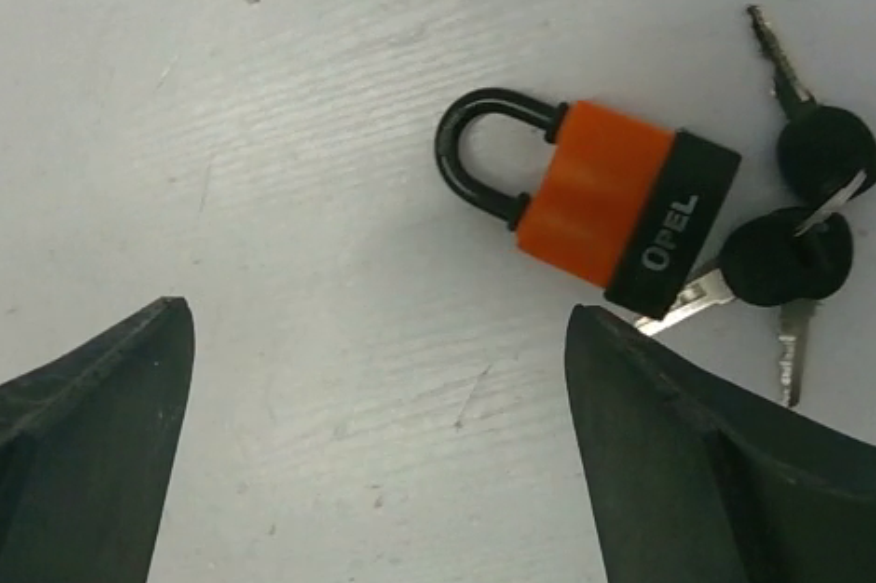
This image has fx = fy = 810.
Looking at the key at (830,153) and the padlock, the one closer to the robot's fingers is the padlock.
